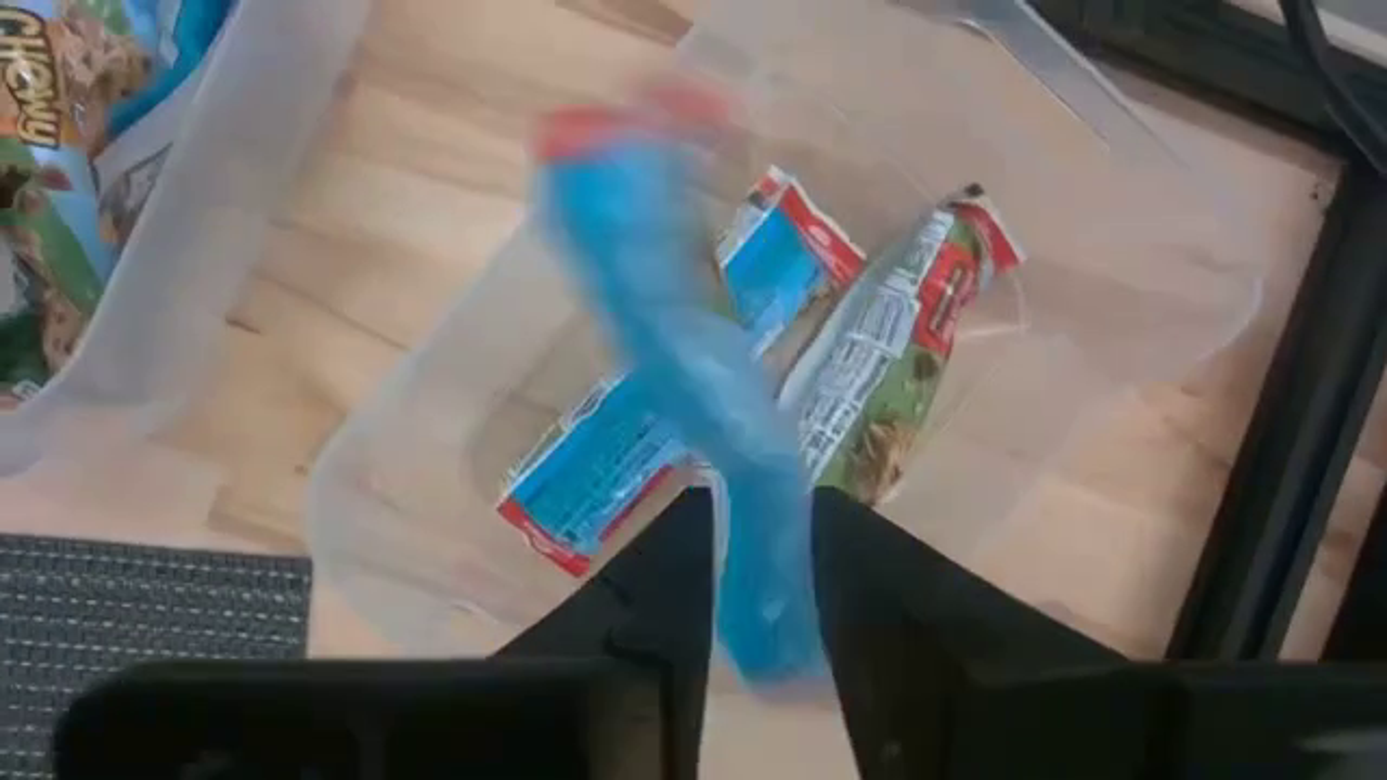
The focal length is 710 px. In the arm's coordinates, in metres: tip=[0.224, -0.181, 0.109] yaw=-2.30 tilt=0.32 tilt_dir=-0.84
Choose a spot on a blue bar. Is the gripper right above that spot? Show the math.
Blue bar: at (675, 356)
Going straight down, the gripper lands at: (715, 437)
Gap right in the image ~ -0.013 m
Gap up in the image ~ 0.026 m
Image right, in the arm's axes = (cos(yaw), sin(yaw)) = (cos(-2.30), sin(-2.30)) = (-0.666, -0.746)
Image up, in the arm's axes = (-sin(yaw), cos(yaw)) = (0.746, -0.666)
Move = gap right * image right + gap up * image up = -0.013 * (-0.666, -0.746) + 0.026 * (0.746, -0.666) = (0.028, -0.008) m
Goal = tip + move = (0.224, -0.181) + (0.028, -0.008) = (0.252, -0.189) m
Distance to move = sqrt(0.028**2 + (-0.008)**2) = 0.029 m
Lined up (within 0.02 m)? 0.029 >= 0.02, so no
